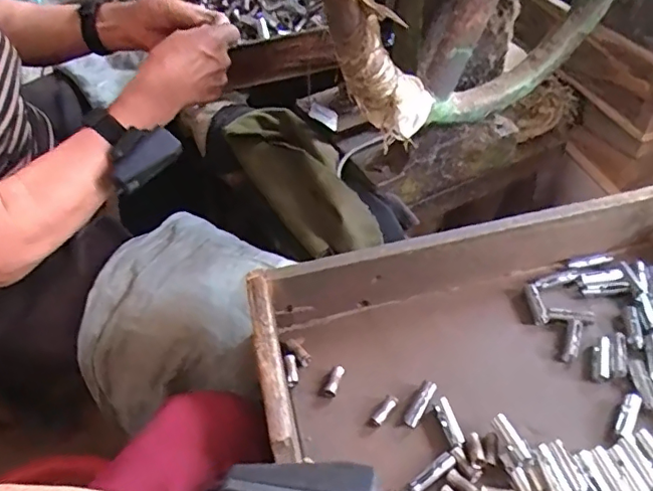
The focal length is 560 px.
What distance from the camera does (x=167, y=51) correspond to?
2.075 feet

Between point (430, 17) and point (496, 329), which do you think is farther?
point (430, 17)

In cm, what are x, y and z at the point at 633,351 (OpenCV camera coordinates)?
(25.2, 8.7, 45.5)

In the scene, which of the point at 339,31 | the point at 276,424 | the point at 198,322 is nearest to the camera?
the point at 276,424

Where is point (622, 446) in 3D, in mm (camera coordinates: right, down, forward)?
(213, 145, 399)

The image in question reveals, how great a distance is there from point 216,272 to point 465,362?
0.823 feet

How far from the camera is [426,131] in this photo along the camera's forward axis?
25.40 inches

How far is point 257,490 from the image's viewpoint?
0.25 m

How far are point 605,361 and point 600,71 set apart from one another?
509 millimetres

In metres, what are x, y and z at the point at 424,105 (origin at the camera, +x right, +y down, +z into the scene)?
(0.094, -0.135, 0.540)

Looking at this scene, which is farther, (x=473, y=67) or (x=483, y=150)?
(x=483, y=150)

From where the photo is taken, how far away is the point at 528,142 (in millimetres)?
774

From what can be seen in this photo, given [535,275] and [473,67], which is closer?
[535,275]

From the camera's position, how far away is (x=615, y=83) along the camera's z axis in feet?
2.54

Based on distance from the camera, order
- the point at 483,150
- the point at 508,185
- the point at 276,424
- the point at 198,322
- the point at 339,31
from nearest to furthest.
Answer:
the point at 276,424 → the point at 339,31 → the point at 198,322 → the point at 483,150 → the point at 508,185

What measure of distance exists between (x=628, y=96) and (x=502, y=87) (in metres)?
0.28

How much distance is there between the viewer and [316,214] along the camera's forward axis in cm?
67.9

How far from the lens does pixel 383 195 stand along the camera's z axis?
67.7 centimetres

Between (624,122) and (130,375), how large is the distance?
72.1 cm

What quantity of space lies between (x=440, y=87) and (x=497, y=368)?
10.83 inches

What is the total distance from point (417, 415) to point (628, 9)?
0.66m

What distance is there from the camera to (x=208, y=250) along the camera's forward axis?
572 mm

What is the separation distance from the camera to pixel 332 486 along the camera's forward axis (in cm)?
24.9
